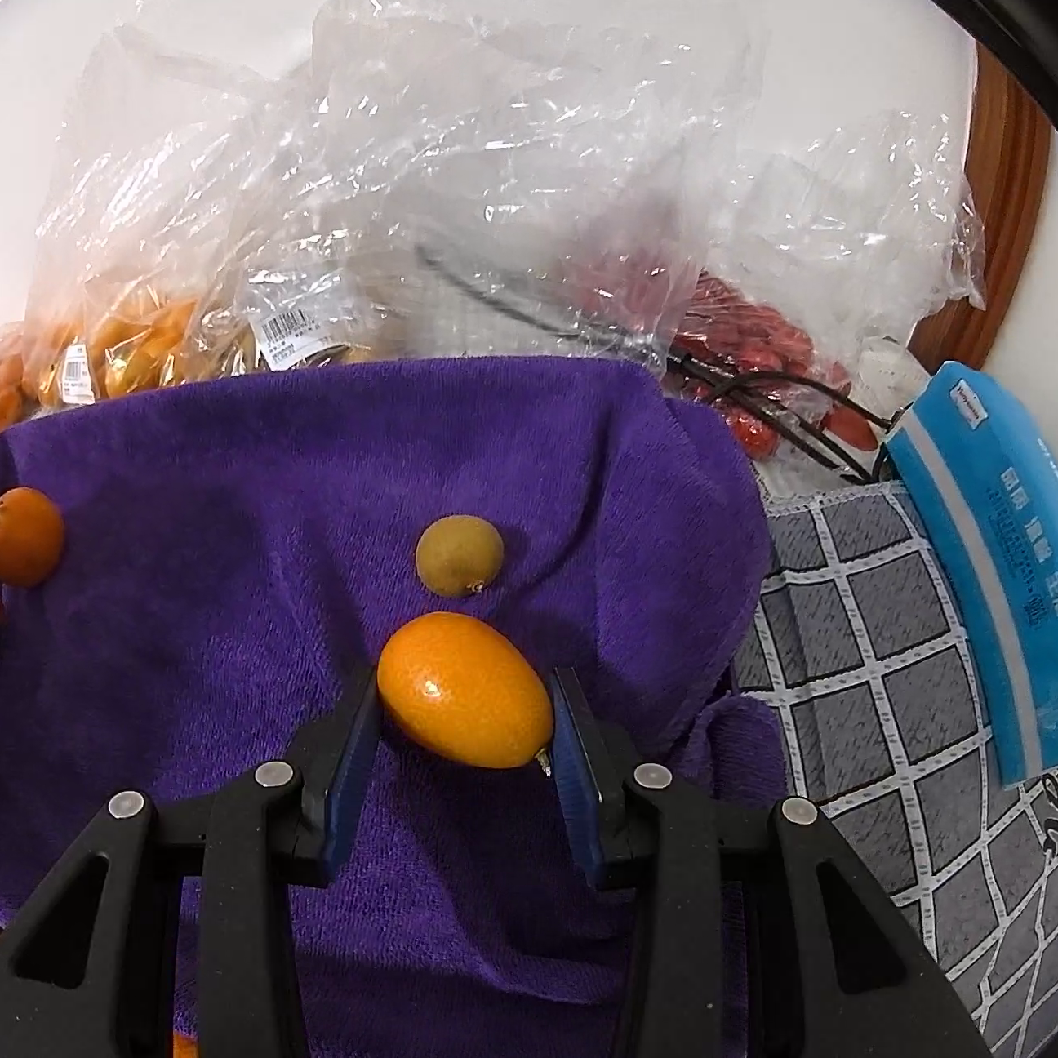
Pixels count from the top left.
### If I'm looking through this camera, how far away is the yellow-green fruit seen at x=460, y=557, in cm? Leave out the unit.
13.8

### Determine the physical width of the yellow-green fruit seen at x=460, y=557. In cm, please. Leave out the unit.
2.6

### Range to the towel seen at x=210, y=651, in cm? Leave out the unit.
14.2

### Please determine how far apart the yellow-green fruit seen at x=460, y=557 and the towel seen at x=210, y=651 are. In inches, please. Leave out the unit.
3.3

